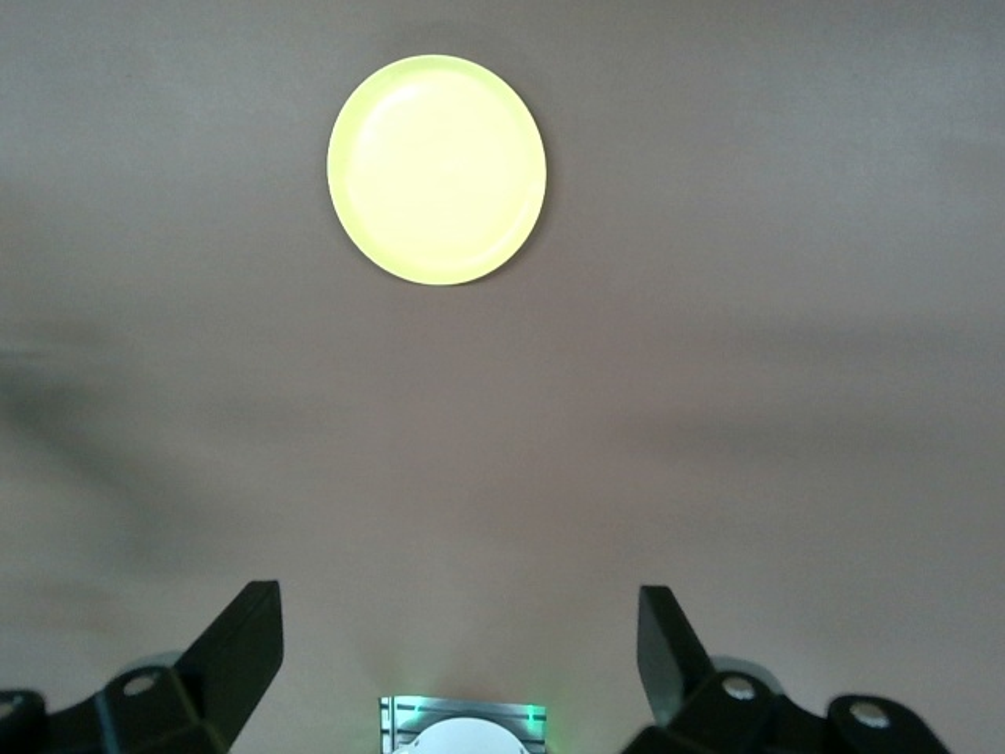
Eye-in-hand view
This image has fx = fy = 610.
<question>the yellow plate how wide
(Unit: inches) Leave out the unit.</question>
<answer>7.3</answer>
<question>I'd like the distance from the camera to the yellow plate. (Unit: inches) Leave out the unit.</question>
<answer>20.5</answer>
